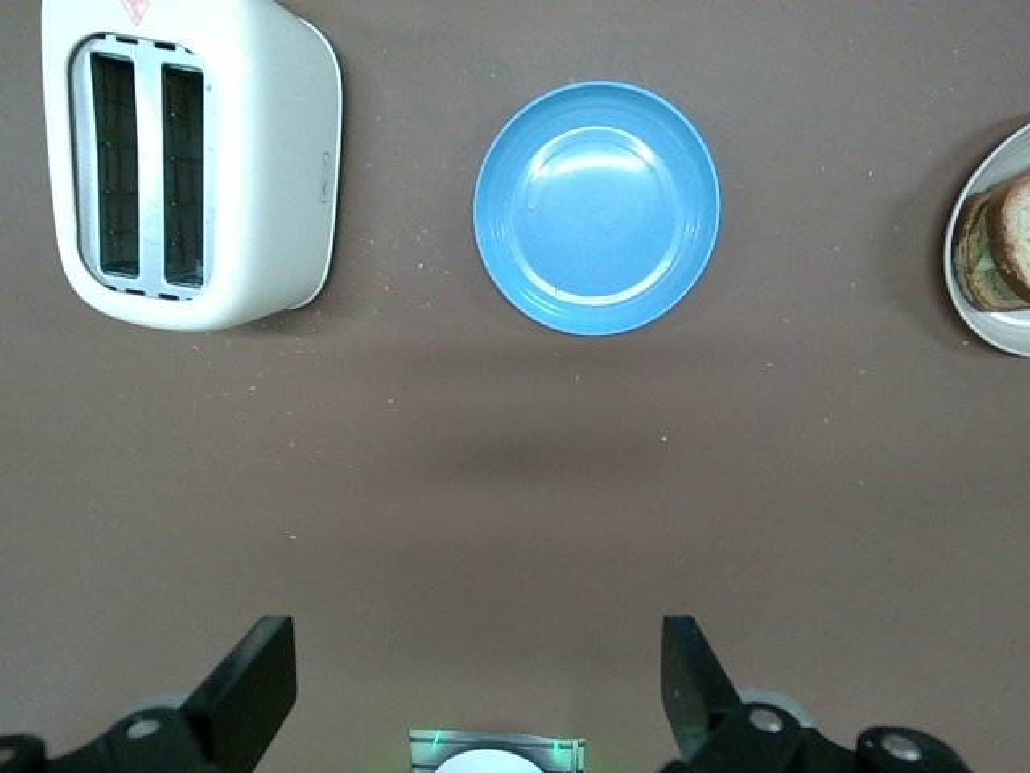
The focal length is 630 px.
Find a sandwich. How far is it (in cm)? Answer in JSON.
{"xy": [992, 245], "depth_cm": 47.1}
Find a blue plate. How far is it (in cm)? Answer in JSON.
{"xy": [596, 208], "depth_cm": 52.0}
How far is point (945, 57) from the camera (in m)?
0.482
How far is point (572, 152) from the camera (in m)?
0.507
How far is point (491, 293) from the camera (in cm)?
55.0
